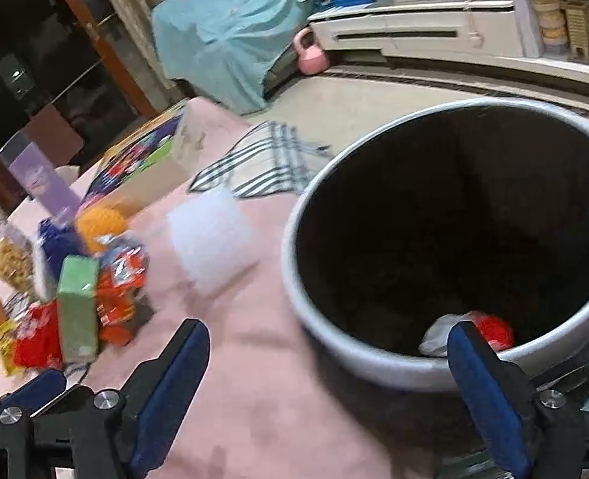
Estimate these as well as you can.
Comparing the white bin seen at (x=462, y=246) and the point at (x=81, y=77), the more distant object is the point at (x=81, y=77).
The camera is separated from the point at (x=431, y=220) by 29.4 cm.
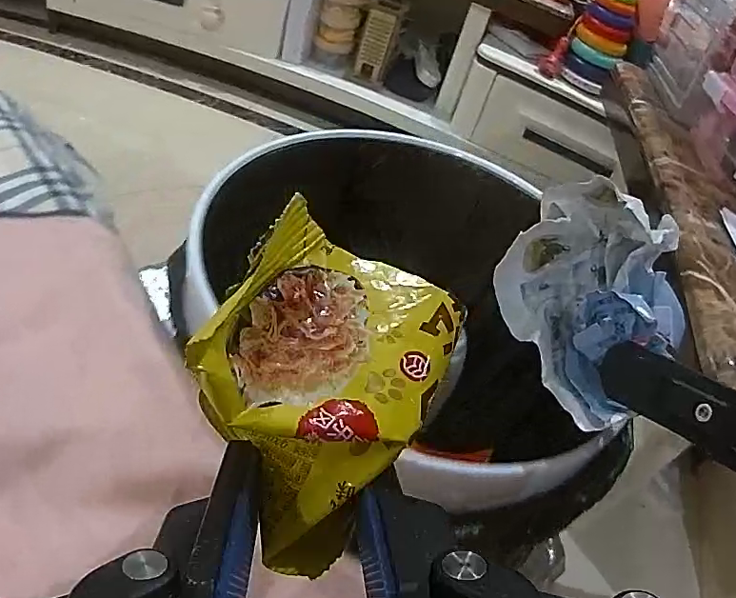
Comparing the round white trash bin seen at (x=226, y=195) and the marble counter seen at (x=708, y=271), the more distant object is the marble counter.
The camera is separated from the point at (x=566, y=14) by 102.3 cm.
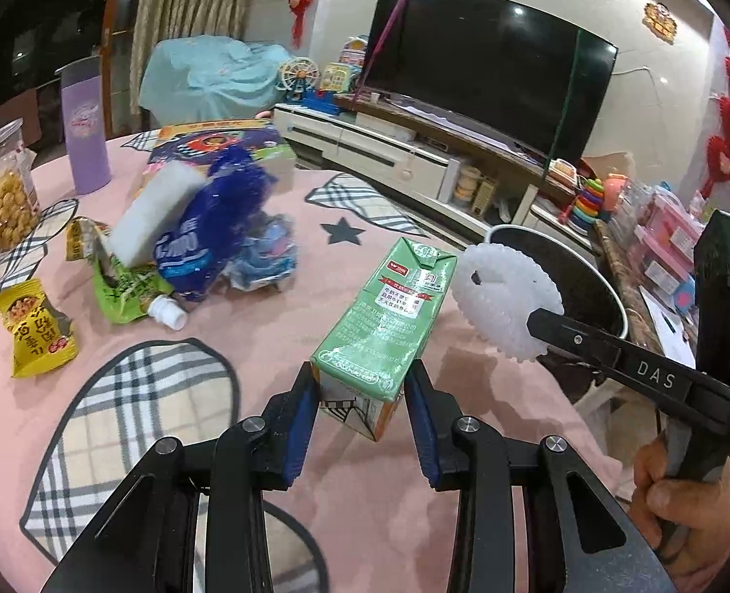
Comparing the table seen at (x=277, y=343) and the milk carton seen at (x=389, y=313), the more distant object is the table.
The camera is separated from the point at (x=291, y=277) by 23.6 cm.
